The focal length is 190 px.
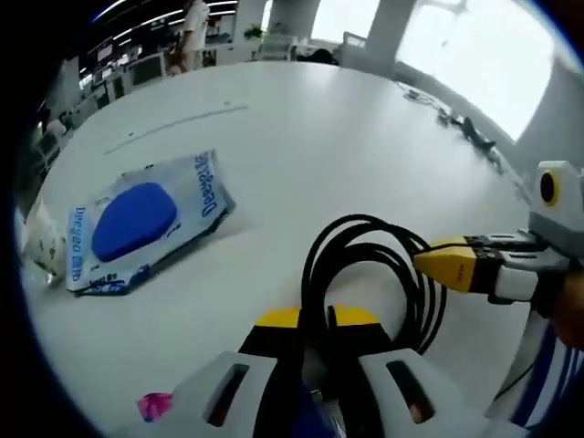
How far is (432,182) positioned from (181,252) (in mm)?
323

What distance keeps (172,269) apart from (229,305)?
0.184 ft

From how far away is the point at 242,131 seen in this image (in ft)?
0.766

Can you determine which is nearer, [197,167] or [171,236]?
[171,236]

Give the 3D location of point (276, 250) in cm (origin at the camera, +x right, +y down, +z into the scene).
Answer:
(-2.6, 2.0, 14.7)

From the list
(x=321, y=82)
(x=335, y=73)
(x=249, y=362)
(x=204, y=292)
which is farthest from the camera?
(x=335, y=73)

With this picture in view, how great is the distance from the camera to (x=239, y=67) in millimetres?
502

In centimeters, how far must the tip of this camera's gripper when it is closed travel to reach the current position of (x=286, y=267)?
2.9

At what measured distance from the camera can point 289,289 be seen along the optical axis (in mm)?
131

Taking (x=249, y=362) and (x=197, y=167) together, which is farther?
(x=197, y=167)

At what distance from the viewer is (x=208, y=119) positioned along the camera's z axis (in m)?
0.246

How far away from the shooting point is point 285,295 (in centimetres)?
12.8

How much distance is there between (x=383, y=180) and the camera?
0.222 meters

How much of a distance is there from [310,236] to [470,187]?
0.353m

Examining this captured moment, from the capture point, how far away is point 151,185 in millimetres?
144

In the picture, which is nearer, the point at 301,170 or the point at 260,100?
the point at 301,170

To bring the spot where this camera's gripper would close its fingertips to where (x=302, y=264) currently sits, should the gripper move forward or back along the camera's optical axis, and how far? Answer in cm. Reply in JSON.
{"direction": "forward", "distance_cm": 2.0}

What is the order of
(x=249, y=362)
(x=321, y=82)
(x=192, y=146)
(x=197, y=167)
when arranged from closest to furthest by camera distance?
(x=249, y=362)
(x=197, y=167)
(x=192, y=146)
(x=321, y=82)

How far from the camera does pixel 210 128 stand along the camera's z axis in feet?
0.759

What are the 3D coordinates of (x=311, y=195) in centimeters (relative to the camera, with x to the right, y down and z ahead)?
(0.1, -2.8, 18.5)

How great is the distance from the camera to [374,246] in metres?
0.142

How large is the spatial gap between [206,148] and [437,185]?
0.331 meters

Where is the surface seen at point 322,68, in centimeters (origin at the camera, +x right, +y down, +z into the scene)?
(5.1, -66.6, 63.1)

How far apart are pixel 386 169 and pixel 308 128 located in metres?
0.127

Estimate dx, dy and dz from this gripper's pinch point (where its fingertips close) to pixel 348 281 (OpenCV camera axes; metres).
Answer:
(0.031, -0.007, 0.018)

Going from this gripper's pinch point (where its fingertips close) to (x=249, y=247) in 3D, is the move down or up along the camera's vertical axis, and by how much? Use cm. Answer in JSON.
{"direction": "up", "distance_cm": 3.2}

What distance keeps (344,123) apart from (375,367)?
0.331 meters
